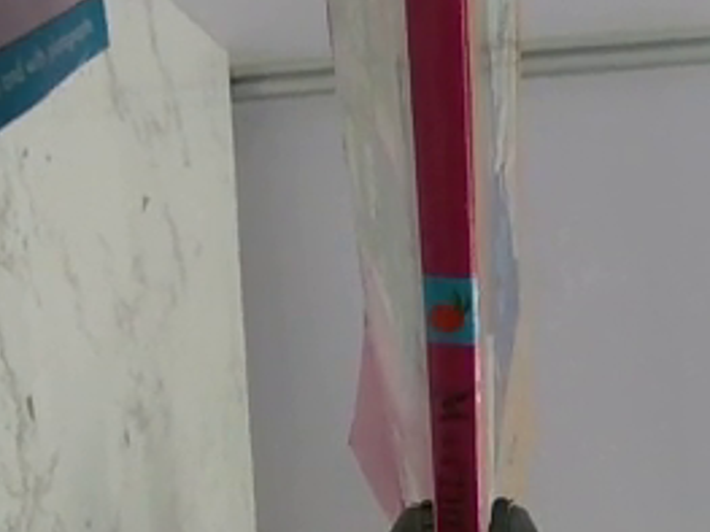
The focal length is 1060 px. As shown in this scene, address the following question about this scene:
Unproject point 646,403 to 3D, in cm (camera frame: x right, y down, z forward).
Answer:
(28.0, 13.2, 98.6)

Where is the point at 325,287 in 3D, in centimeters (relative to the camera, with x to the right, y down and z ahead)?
(-2.7, 2.3, 105.8)

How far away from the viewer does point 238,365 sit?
3.204ft

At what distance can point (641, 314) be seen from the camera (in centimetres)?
99.6

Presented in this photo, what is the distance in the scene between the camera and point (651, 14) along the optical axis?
942 millimetres

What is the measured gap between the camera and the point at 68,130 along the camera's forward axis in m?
0.687

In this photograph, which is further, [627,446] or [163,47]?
[627,446]

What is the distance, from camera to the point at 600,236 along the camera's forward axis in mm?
1011

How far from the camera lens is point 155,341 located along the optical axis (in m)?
0.791

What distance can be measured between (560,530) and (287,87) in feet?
1.666

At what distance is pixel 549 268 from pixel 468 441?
933mm

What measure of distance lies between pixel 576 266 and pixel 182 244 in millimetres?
380

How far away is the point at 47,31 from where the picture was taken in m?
0.208

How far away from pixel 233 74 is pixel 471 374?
1002 mm

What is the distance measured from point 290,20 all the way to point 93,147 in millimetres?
283

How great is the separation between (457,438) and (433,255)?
19 millimetres

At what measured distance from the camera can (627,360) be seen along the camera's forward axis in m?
0.994

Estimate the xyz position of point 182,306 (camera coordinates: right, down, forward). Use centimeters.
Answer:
(-13.3, 3.4, 84.9)

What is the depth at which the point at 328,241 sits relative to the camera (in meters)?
1.062
